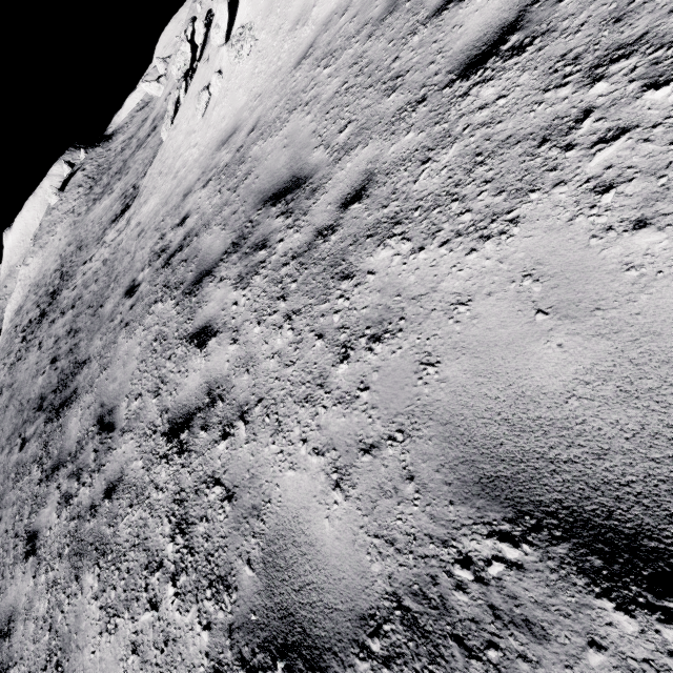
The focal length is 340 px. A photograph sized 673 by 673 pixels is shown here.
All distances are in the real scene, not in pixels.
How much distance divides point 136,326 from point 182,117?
9.19 meters

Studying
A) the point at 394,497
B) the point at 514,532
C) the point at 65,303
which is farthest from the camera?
the point at 65,303

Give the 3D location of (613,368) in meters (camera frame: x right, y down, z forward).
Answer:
(1.07, 0.12, 1.30)

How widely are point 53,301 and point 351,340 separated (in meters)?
26.6

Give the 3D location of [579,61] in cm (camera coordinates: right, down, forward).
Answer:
(137, -155, 190)

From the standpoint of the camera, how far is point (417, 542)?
1528mm

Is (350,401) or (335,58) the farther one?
(335,58)

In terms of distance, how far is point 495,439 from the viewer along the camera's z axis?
1.48 m

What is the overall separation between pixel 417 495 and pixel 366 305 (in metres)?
1.23

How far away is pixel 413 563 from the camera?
1.51 metres

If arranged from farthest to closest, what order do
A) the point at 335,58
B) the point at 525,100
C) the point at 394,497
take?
the point at 335,58, the point at 525,100, the point at 394,497

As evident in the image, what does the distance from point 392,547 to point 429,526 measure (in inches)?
8.6

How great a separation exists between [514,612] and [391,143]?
10.2ft

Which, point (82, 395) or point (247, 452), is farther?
point (82, 395)

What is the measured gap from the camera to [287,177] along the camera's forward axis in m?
4.05

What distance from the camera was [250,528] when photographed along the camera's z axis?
87.5 inches

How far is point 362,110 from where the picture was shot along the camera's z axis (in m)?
3.40

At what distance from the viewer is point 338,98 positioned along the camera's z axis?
3.89 metres

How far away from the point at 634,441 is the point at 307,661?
1749 mm

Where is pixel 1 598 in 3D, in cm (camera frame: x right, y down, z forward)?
(-455, 356, 457)

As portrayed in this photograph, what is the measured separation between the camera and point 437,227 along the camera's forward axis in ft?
7.08

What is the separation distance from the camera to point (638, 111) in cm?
158

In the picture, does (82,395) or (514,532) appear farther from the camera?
(82,395)
